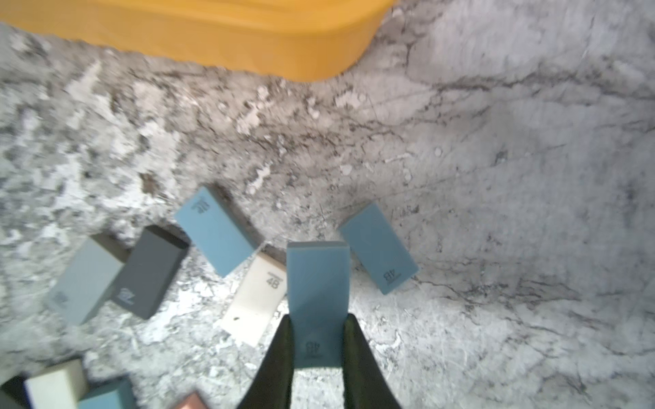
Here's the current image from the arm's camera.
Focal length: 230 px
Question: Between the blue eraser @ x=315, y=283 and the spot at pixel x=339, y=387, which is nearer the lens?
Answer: the blue eraser @ x=315, y=283

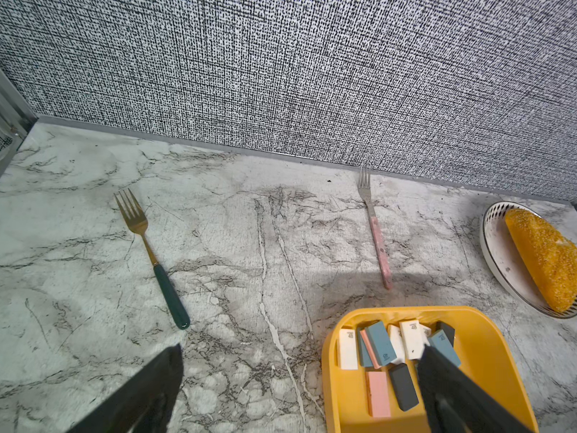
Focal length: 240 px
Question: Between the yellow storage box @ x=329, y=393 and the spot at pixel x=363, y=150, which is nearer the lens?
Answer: the yellow storage box @ x=329, y=393

